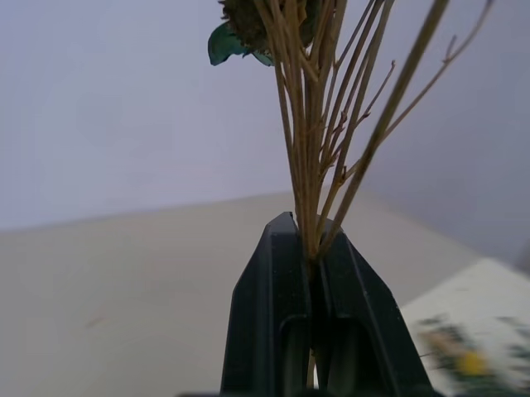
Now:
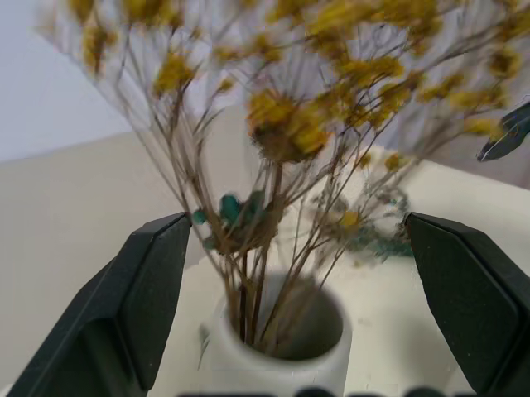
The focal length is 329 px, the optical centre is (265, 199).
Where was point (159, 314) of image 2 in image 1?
on the gripper
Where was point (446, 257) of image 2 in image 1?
on the gripper
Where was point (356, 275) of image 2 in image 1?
out of view
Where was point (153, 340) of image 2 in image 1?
on the gripper
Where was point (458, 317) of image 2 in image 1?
on the gripper
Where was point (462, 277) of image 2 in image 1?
on the gripper
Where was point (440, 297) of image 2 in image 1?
on the gripper
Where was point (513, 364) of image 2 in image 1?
on the gripper
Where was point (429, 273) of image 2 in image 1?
on the gripper
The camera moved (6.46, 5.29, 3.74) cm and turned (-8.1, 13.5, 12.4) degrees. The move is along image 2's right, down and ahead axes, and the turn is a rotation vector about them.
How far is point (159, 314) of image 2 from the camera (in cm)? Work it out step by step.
Same point in image 1: it moves with the camera, so can't triangulate
Depth: about 7.6 cm
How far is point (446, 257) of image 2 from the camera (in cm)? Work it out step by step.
Same point in image 1: it moves with the camera, so can't triangulate
Depth: about 8.2 cm
